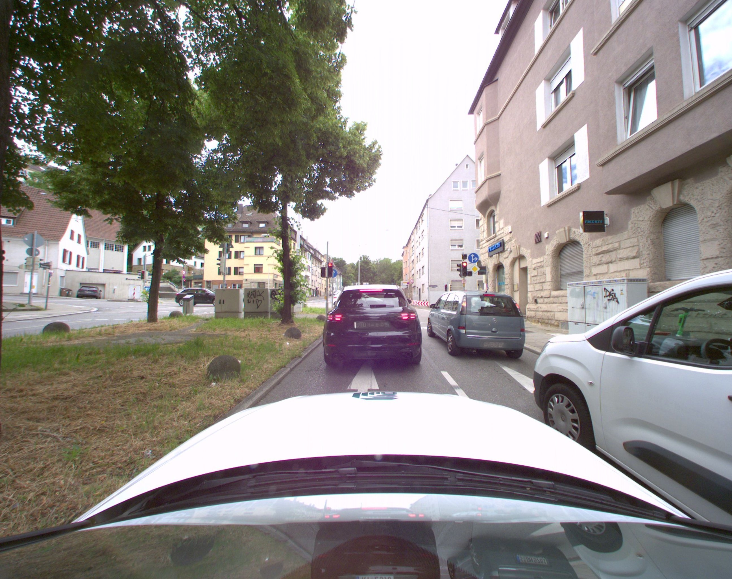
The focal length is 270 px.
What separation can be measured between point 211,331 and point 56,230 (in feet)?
130

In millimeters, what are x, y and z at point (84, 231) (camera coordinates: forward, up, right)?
(37419, 7619, -39136)

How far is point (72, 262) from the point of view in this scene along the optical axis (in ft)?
113

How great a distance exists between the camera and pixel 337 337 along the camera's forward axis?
5059 millimetres

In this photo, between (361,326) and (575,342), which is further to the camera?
(361,326)

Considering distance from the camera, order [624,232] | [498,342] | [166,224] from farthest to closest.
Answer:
[166,224] → [624,232] → [498,342]

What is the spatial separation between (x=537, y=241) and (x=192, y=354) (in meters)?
12.6

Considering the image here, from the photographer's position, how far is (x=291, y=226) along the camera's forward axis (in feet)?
33.5

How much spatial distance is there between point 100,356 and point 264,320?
5.58 m

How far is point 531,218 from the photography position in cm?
1203

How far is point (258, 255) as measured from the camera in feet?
155

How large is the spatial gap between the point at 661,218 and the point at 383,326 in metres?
7.52

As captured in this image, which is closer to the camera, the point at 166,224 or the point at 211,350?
the point at 211,350

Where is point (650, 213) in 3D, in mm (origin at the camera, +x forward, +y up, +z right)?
(6778, 1816, 6916)

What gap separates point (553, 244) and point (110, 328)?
628 inches

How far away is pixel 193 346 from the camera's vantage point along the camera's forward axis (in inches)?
223

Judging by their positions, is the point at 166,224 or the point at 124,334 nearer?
the point at 124,334

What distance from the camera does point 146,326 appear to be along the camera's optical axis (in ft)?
30.5

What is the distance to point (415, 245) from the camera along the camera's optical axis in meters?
50.6

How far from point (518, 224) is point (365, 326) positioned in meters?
11.5

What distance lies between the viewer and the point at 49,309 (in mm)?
16927

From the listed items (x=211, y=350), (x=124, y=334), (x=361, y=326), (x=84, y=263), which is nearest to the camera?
(x=361, y=326)

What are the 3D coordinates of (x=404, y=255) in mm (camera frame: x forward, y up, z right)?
(65496, 7540, 8011)
